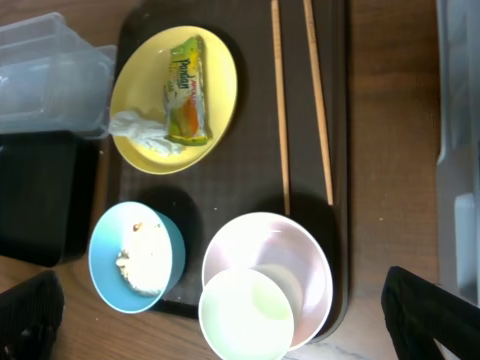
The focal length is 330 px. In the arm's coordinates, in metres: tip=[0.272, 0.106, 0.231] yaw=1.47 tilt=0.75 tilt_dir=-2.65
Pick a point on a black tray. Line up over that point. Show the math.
Black tray: pixel (229, 186)
Where the gripper would land: (327, 257)
Offset right in the picture: about -0.107 m
Offset up in the picture: about 0.072 m
Picture right, in the arm's axes = (cos(yaw), sin(yaw)) = (cos(1.47), sin(1.47)) = (0.101, 0.995)
Picture up, in the arm's axes = (-sin(yaw), cos(yaw)) = (-0.995, 0.101)
Move = offset right * picture right + offset up * picture up = -0.107 * (0.101, 0.995) + 0.072 * (-0.995, 0.101) = (-0.082, -0.099) m
Goal = tip + move = (0.272, 0.106) + (-0.082, -0.099) = (0.190, 0.007) m
Distance to move = sqrt((-0.082)^2 + (-0.099)^2) = 0.129 m
Lined up before moving (within 0.02 m)? 0.129 >= 0.02, so no
